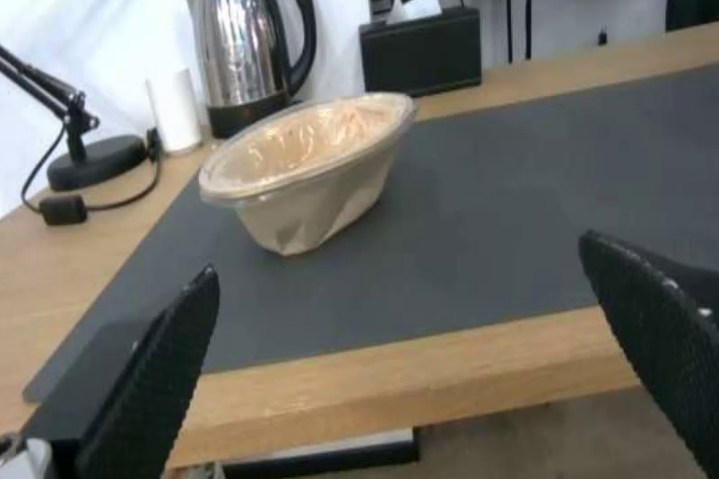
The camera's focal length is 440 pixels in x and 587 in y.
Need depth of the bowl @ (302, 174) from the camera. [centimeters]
30.5 cm
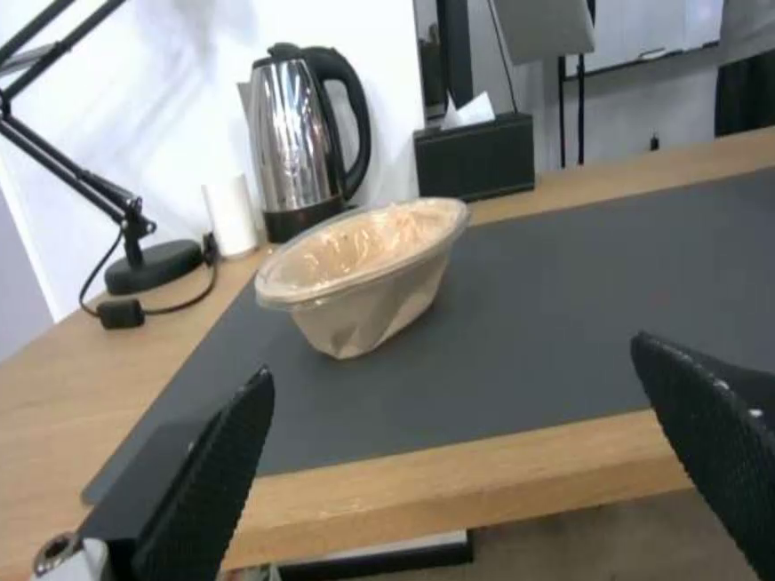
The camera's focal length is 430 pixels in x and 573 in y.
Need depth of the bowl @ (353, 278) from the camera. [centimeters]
30.5 cm
